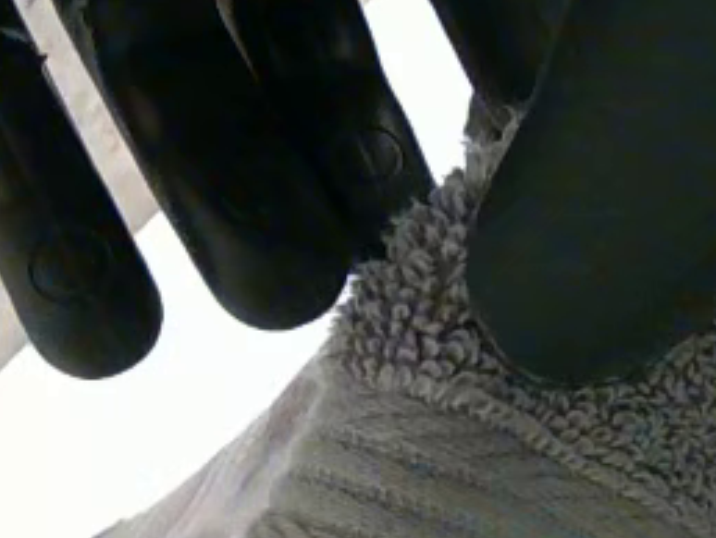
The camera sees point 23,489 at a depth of 568 millimeters.
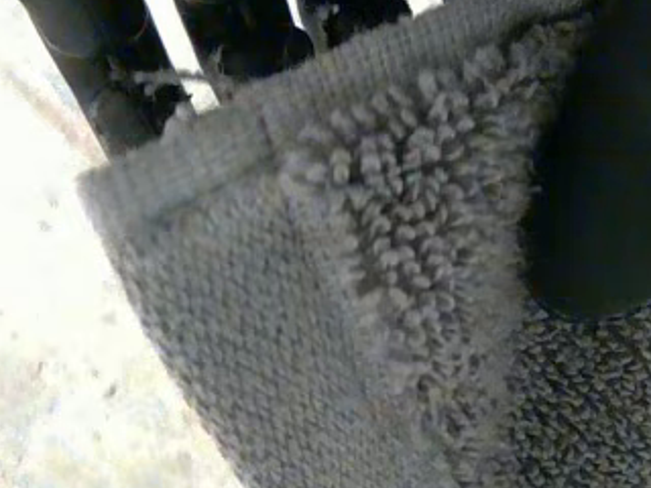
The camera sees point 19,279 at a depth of 716 millimeters.
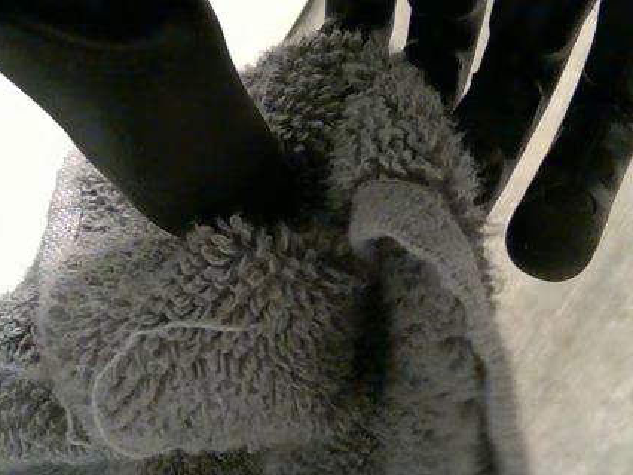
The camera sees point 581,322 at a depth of 578 millimeters.
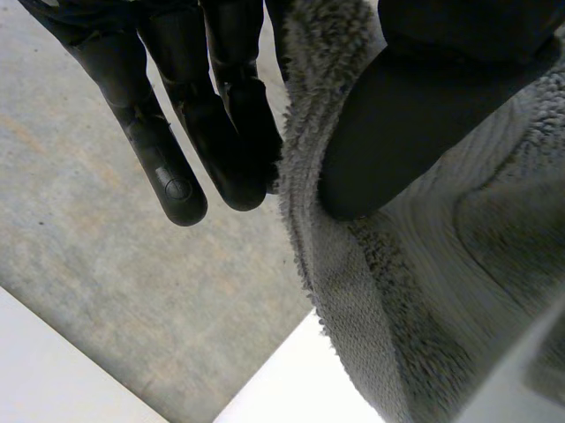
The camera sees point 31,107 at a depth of 597 millimeters.
